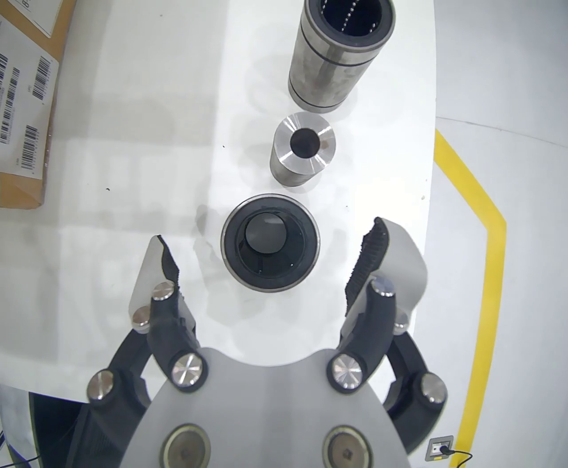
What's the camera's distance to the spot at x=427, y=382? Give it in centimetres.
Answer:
Roughly 6.5 centimeters.
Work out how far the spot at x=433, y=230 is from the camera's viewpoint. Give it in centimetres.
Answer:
Roughly 77.0 centimeters.
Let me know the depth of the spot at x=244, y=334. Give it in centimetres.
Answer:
Roughly 17.6 centimeters.
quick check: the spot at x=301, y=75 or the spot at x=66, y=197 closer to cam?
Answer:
The spot at x=301, y=75.
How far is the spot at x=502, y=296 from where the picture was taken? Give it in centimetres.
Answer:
Roughly 79.6 centimeters.
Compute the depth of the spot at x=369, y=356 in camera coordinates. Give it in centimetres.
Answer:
Roughly 6.4 centimeters.
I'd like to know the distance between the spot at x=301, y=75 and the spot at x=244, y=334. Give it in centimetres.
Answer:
Roughly 20.3 centimeters.
